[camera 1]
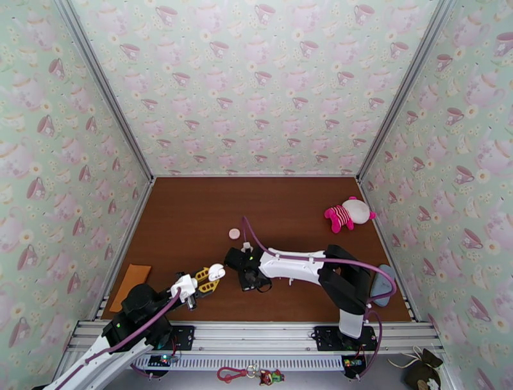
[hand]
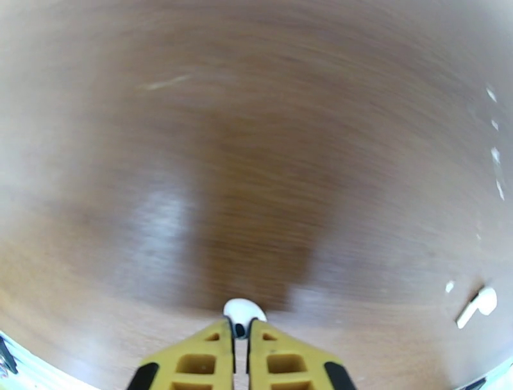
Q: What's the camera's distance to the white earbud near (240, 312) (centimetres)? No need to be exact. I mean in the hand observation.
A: 10 centimeters
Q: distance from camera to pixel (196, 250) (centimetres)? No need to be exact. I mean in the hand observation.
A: 9 centimeters
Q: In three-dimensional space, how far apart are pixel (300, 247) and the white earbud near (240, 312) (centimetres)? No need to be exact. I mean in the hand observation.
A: 3 centimeters
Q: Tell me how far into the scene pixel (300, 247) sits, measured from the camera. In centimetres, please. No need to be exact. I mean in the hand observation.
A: 9 centimeters
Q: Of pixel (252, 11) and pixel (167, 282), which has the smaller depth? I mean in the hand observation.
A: pixel (252, 11)
